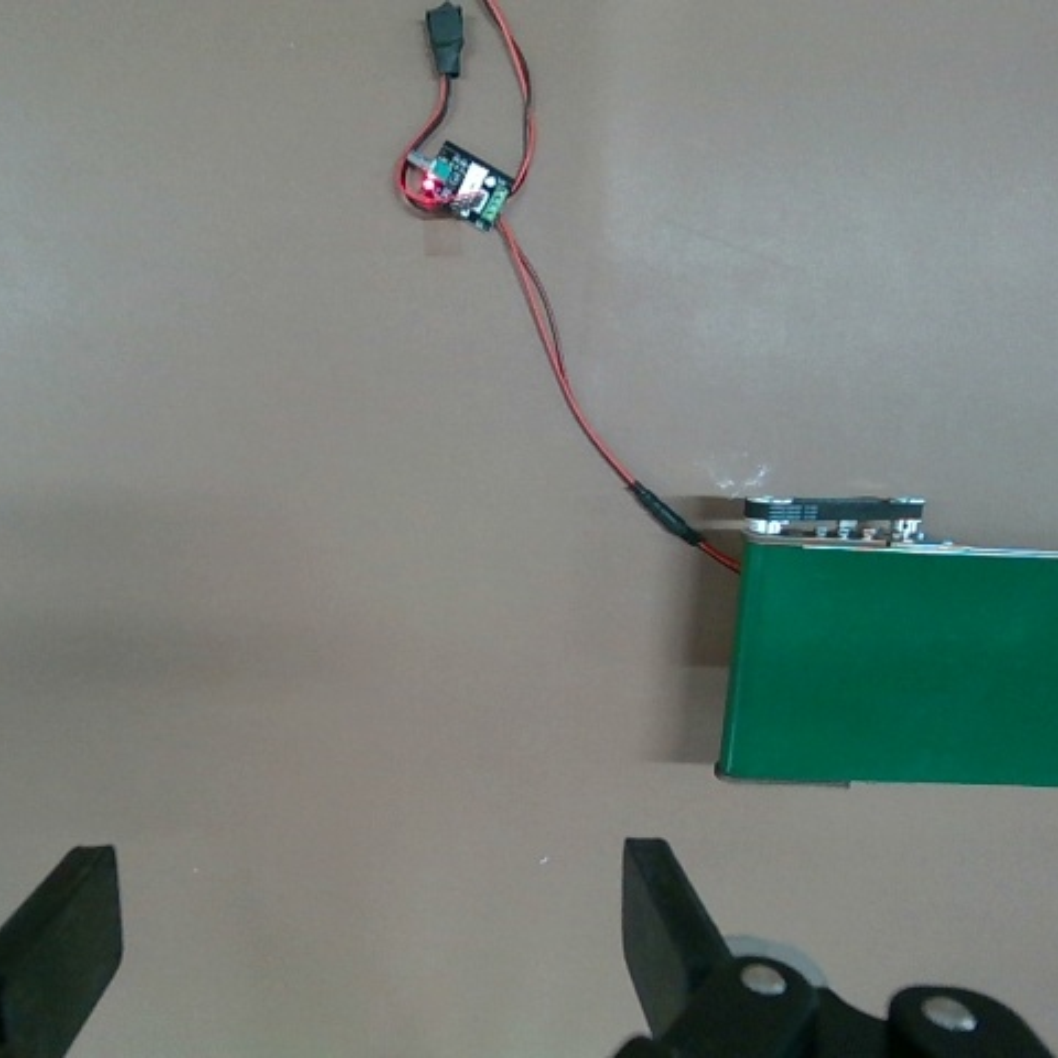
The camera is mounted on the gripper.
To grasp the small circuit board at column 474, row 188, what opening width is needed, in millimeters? 35 mm
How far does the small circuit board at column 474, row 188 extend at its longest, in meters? 0.049 m
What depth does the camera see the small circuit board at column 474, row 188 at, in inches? 20.3 in
